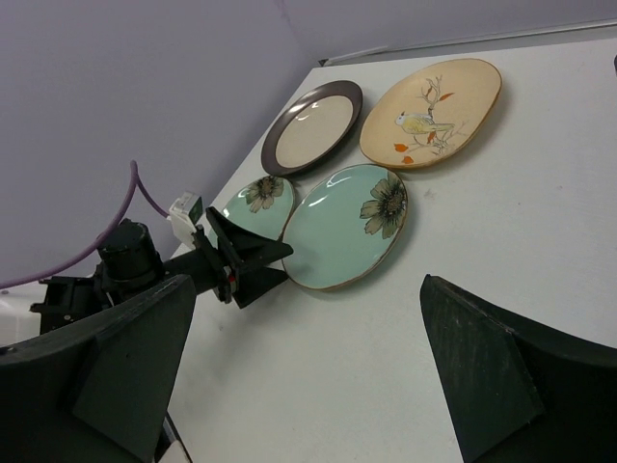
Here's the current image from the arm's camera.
What's the z-distance of the spot at pixel <396, 211> from the camera? 47.6 cm.
whats closer to the camera the spot at pixel <198, 247> or the spot at pixel <16, 75> The spot at pixel <198, 247>.
Give the depth of the spot at pixel <509, 434> relative to the camera. 8.3 cm.
130 cm — is the spot at pixel <180, 152> closer than that to the camera? Return a boolean. True
How far does the camera sit from the spot at pixel <112, 397>? 8.9 cm.
From where this photo was taken, how far away is the spot at pixel <587, 114>? 40.5 cm.
Using depth, how far is the spot at pixel <509, 434> from the spot at pixel <396, 211>? 40.5 cm.
